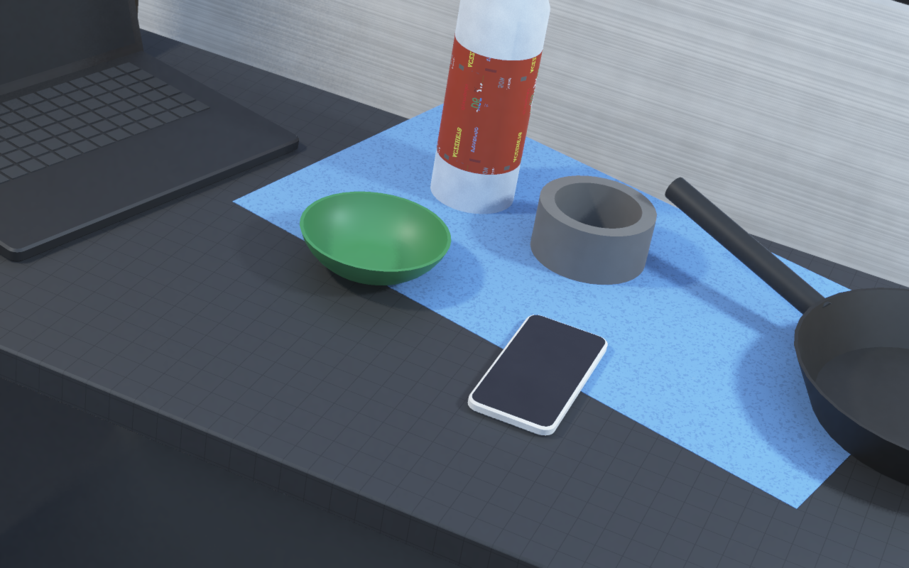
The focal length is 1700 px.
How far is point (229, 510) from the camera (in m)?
2.373
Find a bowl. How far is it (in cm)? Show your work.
Position in the image: (374, 236)
Edge pixels: (304, 238), (450, 238)
Span in the image = 450 - 304 = 146 px
Physical span ≈ 12.0 cm
Depth = focal length · physical span / span in the image = 1700 · 12.0 / 146 = 139.7 cm
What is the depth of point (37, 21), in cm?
154.9
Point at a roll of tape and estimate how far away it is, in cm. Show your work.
Position in the image: (588, 243)
Edge pixels: (535, 218), (650, 241)
Span in the image = √((650 - 535)² + (241 - 218)²) = 117 px
Physical span ≈ 9.9 cm
Depth = focal length · physical span / span in the image = 1700 · 9.9 / 117 = 143.8 cm
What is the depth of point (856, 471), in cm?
126.3
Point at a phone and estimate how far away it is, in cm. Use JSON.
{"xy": [538, 375], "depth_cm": 129.1}
